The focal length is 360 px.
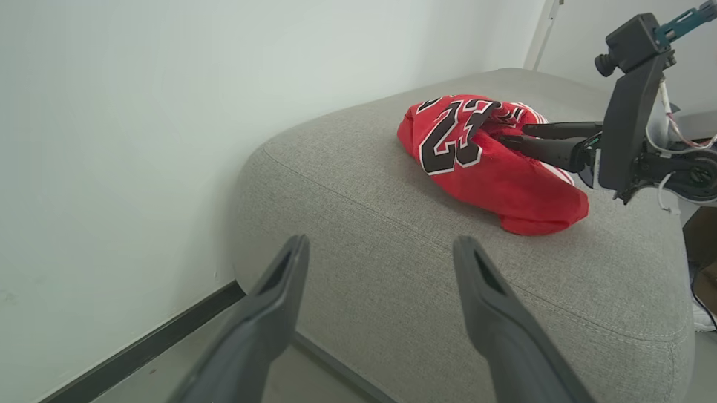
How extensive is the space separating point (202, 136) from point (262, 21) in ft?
0.541

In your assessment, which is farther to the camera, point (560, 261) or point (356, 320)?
point (356, 320)

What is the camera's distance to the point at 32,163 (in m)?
0.340

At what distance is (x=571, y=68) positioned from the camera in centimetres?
117.9

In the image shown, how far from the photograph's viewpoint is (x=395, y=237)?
37.5 cm

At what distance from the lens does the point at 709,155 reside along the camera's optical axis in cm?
24.4

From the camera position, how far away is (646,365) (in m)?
0.283

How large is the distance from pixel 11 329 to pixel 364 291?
37.9 centimetres

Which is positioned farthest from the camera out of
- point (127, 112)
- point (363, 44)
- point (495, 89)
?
point (495, 89)

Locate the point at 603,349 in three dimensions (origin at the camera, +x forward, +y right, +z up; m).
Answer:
(0.293, 0.218, -0.131)

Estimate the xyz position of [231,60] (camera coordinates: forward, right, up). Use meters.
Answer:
(0.469, -0.155, 0.173)

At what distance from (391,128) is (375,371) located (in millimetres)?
327

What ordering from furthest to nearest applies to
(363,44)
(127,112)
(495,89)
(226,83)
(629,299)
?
(495,89), (363,44), (226,83), (127,112), (629,299)

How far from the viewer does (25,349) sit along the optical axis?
0.394 meters

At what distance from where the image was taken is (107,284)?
45.2 centimetres

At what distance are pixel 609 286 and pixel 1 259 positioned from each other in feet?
1.903

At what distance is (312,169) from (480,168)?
197 millimetres

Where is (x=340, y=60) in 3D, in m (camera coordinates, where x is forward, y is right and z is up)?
(0.632, -0.029, 0.236)

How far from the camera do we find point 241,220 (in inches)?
18.96

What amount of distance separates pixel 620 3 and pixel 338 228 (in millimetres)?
1199

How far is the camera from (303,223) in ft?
1.385

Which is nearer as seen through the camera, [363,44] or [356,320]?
[356,320]

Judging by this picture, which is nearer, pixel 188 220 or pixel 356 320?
pixel 356 320
